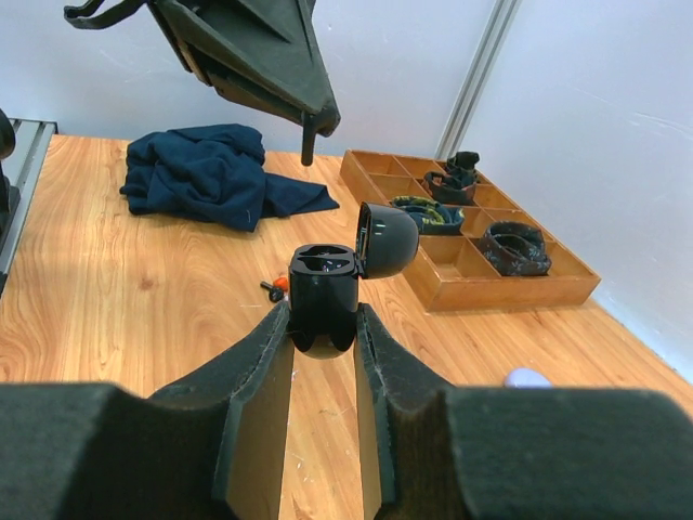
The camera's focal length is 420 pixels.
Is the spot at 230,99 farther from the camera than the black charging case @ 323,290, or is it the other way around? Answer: spot at 230,99
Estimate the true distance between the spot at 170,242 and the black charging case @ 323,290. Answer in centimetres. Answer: 41.0
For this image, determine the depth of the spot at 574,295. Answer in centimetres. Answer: 56.8
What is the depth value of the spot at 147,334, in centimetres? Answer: 36.9
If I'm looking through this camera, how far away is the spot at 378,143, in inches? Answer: 33.9
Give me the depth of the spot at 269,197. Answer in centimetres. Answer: 56.1
